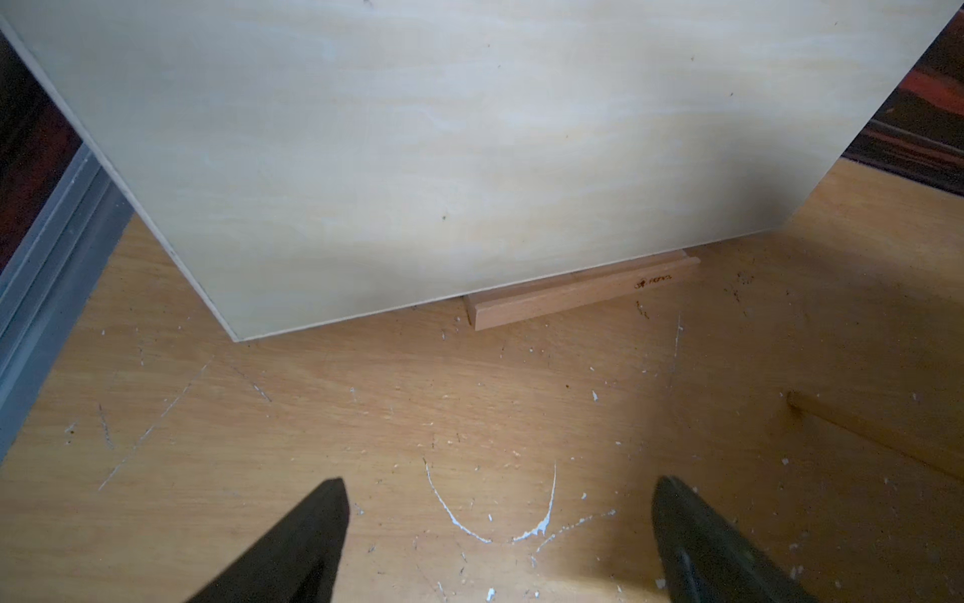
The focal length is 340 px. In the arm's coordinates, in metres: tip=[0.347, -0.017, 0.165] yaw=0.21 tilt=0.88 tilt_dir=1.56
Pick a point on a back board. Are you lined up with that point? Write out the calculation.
Back board: at (416, 156)
Spot straight below the gripper: (434, 469)
Gap right in the picture ≈ -0.030 m
Gap up in the picture ≈ 0.127 m
Picture right, in the arm's axes = (cos(yaw), sin(yaw)) = (cos(0.21), sin(0.21)) = (0.978, 0.208)
Picture up, in the arm's axes = (-sin(yaw), cos(yaw)) = (-0.208, 0.978)
Move = gap right × picture right + gap up × picture up = -0.030 × (0.978, 0.208) + 0.127 × (-0.208, 0.978) = (-0.056, 0.118) m
Target = tip + move = (0.347, -0.017) + (-0.056, 0.118) = (0.291, 0.101) m
Length of the move = √((-0.056)² + 0.118²) = 0.131 m
Lined up (within 0.02 m)? 0.131 ≥ 0.02, so no
